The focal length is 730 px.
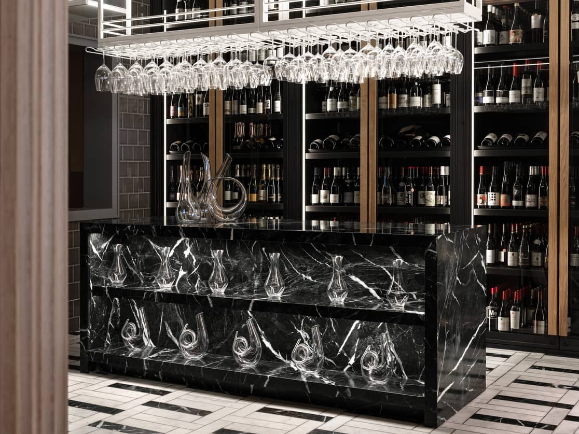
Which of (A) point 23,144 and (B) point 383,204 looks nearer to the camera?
(A) point 23,144

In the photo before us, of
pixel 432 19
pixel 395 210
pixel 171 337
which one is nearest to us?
pixel 432 19

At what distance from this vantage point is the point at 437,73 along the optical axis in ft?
14.6

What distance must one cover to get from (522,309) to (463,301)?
6.13ft

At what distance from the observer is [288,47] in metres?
6.12

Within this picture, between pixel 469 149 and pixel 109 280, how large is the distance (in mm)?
3014

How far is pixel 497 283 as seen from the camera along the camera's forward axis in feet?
19.7

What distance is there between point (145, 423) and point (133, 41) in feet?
8.64

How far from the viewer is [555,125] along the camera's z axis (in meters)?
5.65

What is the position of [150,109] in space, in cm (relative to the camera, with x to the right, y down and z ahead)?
(-140, -109, 734)

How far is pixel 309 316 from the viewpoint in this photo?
14.4ft

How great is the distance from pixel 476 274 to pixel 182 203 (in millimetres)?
2032

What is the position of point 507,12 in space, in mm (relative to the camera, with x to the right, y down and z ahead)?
(1729, -1632, 5932)

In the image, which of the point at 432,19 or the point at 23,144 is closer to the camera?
the point at 23,144

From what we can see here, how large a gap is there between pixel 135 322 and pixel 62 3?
461 cm

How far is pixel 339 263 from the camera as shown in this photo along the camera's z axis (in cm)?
432

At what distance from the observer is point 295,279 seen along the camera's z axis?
4.58 m

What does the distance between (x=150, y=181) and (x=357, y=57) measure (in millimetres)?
3544

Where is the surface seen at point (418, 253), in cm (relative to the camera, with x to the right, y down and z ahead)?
(72, 21, 413)

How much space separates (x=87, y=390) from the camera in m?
4.58

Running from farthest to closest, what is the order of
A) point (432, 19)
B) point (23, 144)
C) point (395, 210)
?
1. point (395, 210)
2. point (432, 19)
3. point (23, 144)

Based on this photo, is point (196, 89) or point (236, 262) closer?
point (236, 262)

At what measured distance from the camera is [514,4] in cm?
588
